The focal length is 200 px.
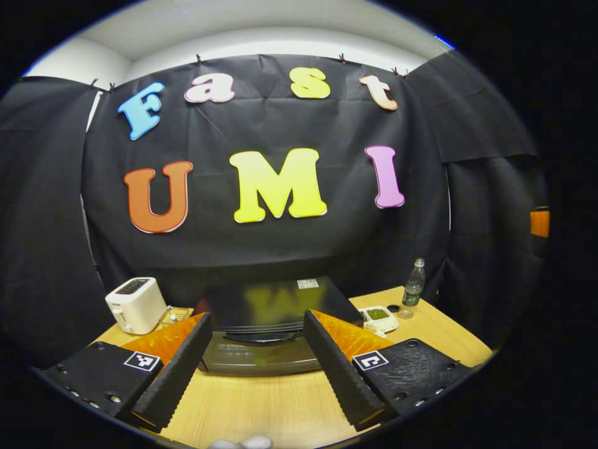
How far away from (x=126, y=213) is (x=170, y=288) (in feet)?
1.322

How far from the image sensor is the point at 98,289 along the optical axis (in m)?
0.498

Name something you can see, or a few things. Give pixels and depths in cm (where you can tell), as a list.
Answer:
- shut electric oven (269, 323): 29.7 cm
- table (269, 405)

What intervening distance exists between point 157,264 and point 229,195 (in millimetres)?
429

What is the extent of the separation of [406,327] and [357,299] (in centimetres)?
24.3

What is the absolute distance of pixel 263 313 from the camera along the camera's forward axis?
1.081ft

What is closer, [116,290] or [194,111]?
[116,290]

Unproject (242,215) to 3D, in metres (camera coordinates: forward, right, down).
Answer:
(0.700, -0.203, -0.038)

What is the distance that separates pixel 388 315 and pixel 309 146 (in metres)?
0.752

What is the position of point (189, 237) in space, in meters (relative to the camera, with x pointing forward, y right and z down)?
(0.651, -0.402, 0.055)

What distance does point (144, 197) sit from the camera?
60.5cm

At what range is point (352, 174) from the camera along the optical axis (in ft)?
2.500

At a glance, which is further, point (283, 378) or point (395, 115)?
point (395, 115)

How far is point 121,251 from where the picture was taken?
1.897 feet

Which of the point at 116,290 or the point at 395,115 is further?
the point at 395,115

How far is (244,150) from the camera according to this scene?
70.1 cm

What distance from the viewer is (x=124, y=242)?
58.1 cm

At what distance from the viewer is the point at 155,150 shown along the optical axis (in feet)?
1.990
